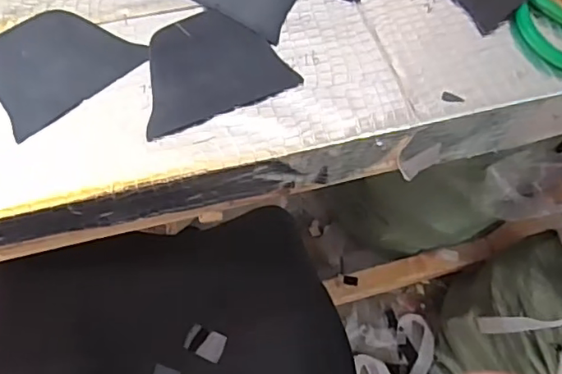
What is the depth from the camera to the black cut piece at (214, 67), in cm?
41.4
